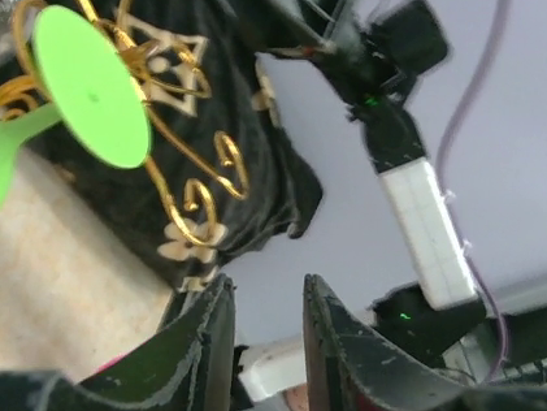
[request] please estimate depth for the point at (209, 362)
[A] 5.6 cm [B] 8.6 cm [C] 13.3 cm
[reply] [B]
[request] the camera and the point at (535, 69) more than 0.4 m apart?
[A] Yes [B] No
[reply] [A]
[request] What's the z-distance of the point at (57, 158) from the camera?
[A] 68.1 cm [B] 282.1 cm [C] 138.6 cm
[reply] [A]
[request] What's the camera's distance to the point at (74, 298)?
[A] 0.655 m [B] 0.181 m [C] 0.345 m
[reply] [A]
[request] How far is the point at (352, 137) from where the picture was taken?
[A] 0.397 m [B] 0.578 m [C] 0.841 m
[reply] [C]
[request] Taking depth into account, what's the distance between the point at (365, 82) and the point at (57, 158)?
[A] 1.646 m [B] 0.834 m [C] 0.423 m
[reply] [C]
